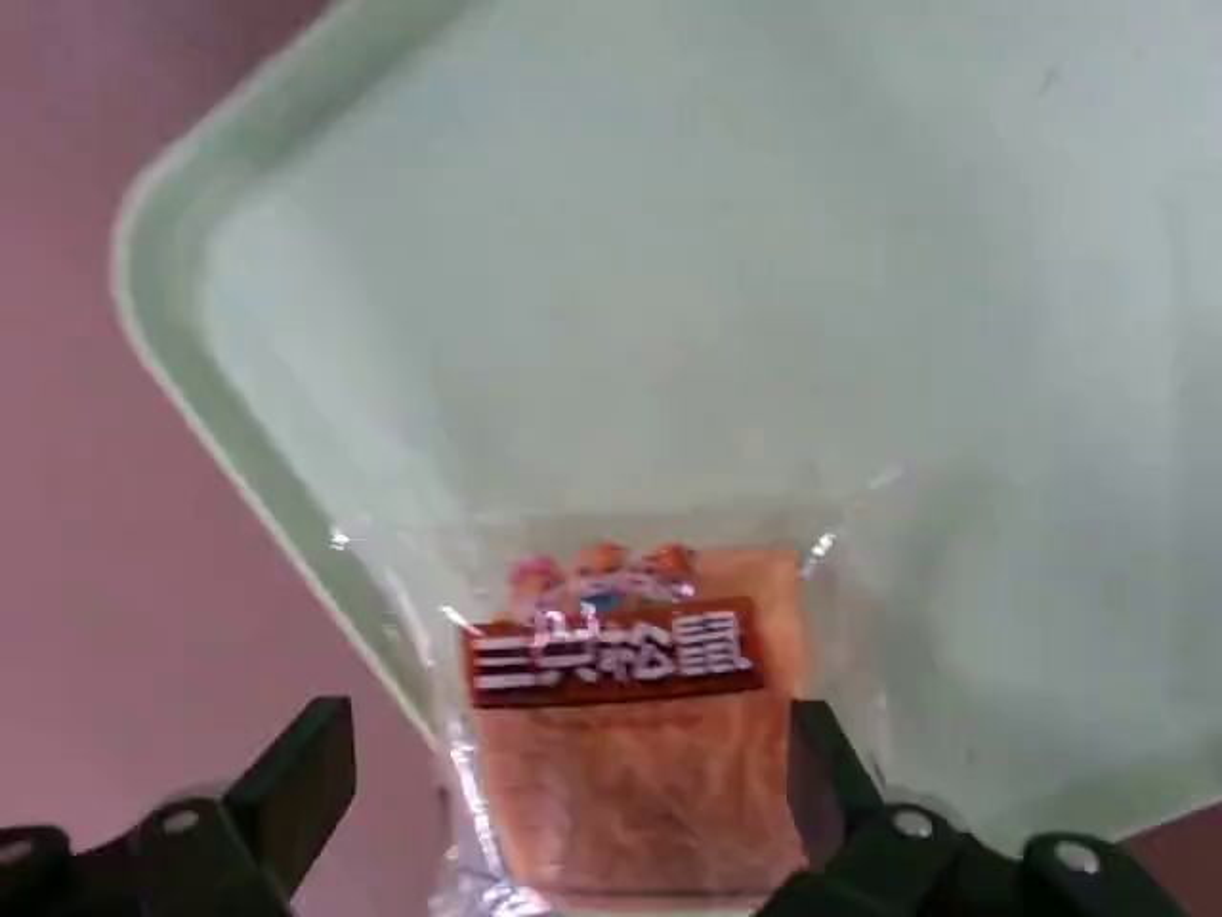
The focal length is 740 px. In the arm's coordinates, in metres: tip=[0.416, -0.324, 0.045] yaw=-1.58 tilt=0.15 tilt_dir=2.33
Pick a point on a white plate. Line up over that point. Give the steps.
White plate: at (579, 256)
Going straight down, the gripper lands at: (585, 678)
Error right in the picture ≈ -0.005 m
Error up in the picture ≈ 0.094 m
Picture right, in the arm's axes = (cos(yaw), sin(yaw)) = (cos(-1.58), sin(-1.58)) = (-0.009, -1.000)
Picture up, in the arm's axes = (-sin(yaw), cos(yaw)) = (1.000, -0.009)
Move = error right × picture right + error up × picture up = -0.005 × (-0.009, -1.000) + 0.094 × (1.000, -0.009) = (0.094, 0.004) m
Goal = tip + move = (0.416, -0.324) + (0.094, 0.004) = (0.510, -0.320) m
Length of the move = √(0.094² + 0.004²) = 0.094 m
Already lined up (within 0.02 m)? 0.094 ≥ 0.02, so no
